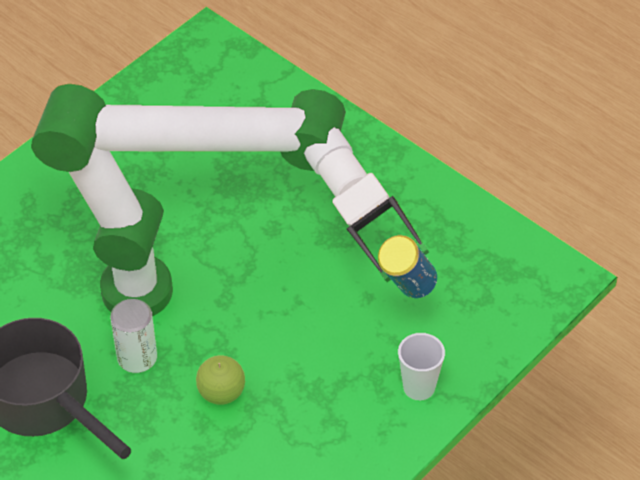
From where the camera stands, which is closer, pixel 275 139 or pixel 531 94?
pixel 275 139

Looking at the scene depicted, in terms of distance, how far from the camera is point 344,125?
3.369m

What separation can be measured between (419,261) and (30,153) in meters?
0.843

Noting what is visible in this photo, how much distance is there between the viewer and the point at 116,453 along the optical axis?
9.189ft

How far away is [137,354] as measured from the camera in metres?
2.987

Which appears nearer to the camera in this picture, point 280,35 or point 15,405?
point 15,405

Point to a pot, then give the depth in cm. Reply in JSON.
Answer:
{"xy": [46, 382], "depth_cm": 301.5}

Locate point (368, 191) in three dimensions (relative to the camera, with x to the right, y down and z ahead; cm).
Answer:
(7.8, -7.8, 296.9)

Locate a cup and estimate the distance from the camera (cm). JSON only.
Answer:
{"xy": [420, 364], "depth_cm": 300.5}

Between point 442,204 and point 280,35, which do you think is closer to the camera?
point 442,204

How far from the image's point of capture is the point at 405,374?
2.945 metres

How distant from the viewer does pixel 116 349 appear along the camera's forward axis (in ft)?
9.859

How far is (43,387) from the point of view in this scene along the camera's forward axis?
3.009m

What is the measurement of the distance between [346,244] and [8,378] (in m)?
0.623

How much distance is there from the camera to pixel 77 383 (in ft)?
9.595

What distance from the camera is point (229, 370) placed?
2948 mm

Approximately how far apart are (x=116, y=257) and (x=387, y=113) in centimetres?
167.7

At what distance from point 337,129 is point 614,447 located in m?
1.254

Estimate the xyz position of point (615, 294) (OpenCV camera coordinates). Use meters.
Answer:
(0.672, 0.124, 4.197)
